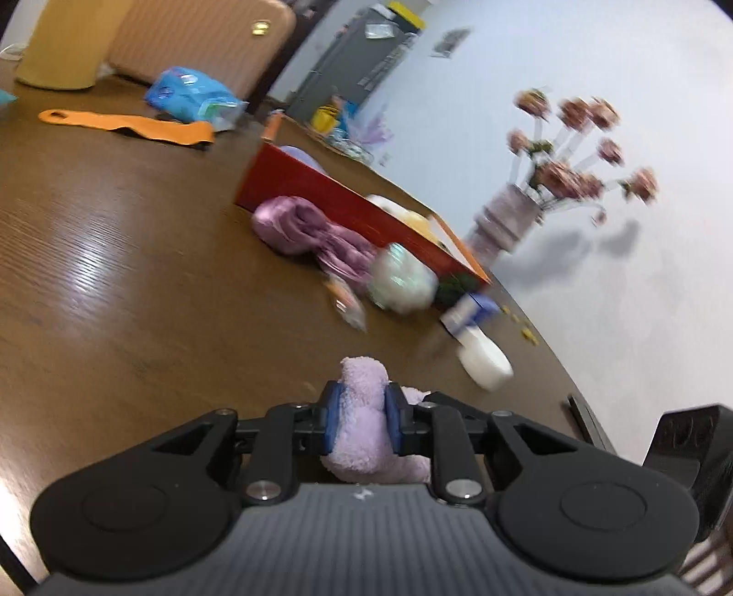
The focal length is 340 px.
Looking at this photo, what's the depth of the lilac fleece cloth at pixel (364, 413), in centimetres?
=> Depth: 13.1 cm.
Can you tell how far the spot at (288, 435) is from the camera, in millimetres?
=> Roughly 83 mm.
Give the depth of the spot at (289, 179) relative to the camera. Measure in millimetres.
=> Somewhere near 306 mm.
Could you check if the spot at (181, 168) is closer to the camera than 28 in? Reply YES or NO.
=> YES
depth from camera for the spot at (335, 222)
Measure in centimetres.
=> Looks like 34.4 cm.
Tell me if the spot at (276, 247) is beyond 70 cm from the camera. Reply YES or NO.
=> NO
